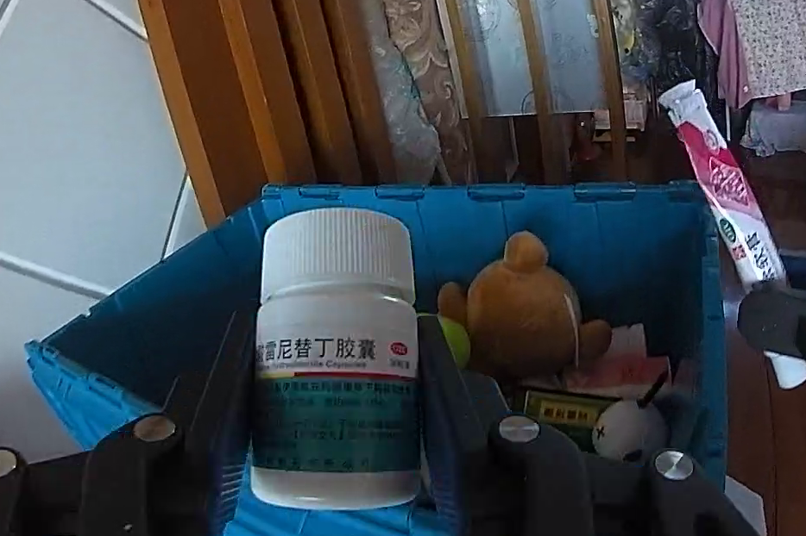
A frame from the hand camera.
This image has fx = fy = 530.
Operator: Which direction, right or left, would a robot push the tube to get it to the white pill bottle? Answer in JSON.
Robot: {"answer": "left"}
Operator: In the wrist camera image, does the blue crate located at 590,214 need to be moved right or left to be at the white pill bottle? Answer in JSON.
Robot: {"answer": "left"}
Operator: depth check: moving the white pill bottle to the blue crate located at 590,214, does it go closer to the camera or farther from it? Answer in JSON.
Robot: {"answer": "farther"}
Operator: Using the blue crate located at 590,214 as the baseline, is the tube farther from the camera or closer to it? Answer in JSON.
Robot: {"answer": "closer"}
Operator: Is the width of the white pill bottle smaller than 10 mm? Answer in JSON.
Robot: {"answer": false}
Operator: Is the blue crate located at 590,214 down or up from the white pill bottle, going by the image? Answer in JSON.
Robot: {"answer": "up"}
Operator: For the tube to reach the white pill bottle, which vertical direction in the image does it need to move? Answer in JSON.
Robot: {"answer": "down"}
